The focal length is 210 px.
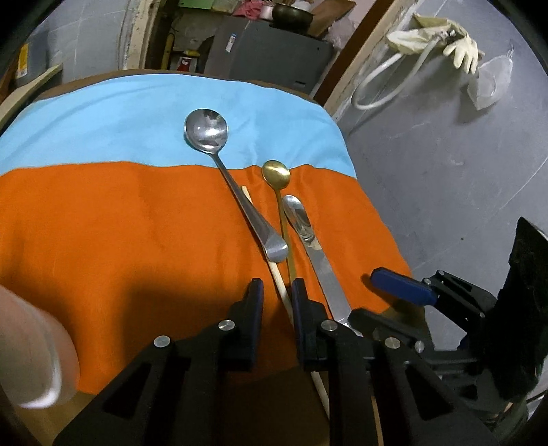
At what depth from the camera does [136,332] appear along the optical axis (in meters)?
0.081

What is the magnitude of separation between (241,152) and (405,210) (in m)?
0.653

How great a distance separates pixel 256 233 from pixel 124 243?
0.283 feet

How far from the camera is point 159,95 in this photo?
161 millimetres

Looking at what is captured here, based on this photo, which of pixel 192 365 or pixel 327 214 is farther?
pixel 327 214

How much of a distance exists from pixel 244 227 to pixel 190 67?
1.597 m

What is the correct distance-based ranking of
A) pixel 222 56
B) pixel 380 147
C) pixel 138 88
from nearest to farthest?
pixel 138 88 → pixel 380 147 → pixel 222 56

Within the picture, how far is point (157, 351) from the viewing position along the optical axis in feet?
0.194

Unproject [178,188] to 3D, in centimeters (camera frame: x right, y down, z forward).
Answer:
(-6.9, -3.1, 13.8)

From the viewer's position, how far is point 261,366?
0.095 metres

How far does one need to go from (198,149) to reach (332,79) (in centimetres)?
77.2

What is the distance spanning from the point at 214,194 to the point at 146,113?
0.374 feet

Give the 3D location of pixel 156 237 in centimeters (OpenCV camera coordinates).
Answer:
(-7.2, 0.4, 11.2)

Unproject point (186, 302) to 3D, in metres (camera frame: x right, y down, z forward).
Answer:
(-0.048, 0.038, 0.102)

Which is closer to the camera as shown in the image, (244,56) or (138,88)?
(138,88)

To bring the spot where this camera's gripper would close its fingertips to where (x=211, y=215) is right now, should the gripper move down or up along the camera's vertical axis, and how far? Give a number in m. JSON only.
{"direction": "up", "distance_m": 0.045}

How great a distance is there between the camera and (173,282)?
104 millimetres

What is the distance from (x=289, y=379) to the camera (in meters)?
0.095

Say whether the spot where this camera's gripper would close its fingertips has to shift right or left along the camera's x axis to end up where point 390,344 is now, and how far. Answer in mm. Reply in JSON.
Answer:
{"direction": "right", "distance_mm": 45}

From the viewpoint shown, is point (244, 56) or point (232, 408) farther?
point (244, 56)

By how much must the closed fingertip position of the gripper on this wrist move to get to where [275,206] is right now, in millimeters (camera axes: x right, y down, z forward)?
(0, -55, 38)

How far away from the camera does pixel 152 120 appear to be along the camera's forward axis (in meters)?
0.150

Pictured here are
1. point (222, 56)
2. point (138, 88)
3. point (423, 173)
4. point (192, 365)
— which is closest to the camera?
point (192, 365)

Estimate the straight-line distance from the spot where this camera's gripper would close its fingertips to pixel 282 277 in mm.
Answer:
8

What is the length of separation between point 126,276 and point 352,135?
913mm

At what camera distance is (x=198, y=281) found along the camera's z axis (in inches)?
4.36

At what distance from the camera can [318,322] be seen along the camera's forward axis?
0.082 meters
